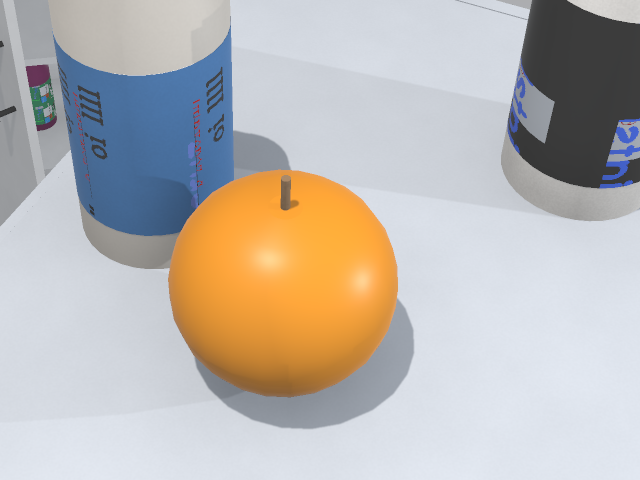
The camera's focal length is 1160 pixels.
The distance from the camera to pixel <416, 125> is 415 mm.
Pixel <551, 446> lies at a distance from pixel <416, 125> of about 139 mm.
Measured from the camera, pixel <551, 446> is 321 mm away.
